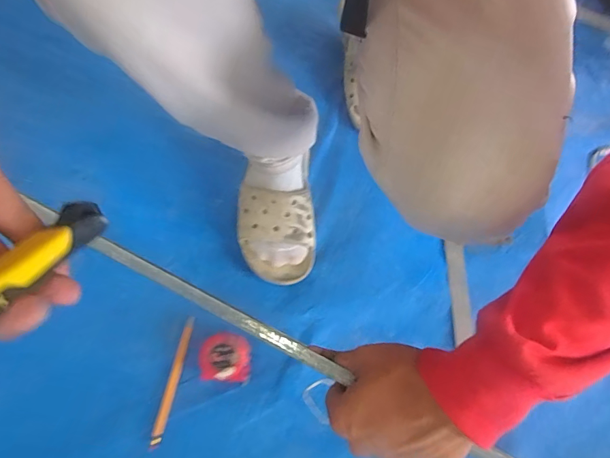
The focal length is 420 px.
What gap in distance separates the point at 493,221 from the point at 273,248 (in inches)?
13.99

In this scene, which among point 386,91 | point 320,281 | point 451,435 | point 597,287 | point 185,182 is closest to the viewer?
point 597,287

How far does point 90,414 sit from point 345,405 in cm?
42.3

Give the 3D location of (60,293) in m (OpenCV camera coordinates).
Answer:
(-0.106, 0.028, 0.187)

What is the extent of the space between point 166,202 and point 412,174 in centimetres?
48.1

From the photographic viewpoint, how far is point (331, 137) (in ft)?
2.259

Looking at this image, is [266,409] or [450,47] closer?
[450,47]

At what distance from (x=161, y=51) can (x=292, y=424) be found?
467mm

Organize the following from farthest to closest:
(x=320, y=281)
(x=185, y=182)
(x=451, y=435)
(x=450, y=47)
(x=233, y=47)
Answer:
(x=185, y=182), (x=320, y=281), (x=233, y=47), (x=450, y=47), (x=451, y=435)

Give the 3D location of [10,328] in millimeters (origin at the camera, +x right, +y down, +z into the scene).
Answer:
(-116, 40, 169)

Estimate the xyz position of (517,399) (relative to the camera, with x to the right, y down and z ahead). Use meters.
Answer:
(0.124, 0.100, 0.233)

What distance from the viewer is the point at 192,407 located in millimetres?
559

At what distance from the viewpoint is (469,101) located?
0.879 feet

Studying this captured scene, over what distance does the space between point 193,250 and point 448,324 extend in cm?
39.3

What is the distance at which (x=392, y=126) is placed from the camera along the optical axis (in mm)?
299

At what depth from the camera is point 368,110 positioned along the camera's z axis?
1.098ft

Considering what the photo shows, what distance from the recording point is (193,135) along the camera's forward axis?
27.91 inches

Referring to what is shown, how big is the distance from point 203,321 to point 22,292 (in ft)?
1.424

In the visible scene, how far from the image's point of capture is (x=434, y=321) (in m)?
0.579

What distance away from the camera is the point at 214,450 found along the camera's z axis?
539 millimetres

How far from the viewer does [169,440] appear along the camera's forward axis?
54.6 centimetres

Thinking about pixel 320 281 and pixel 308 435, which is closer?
pixel 308 435

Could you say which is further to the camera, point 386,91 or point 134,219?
point 134,219
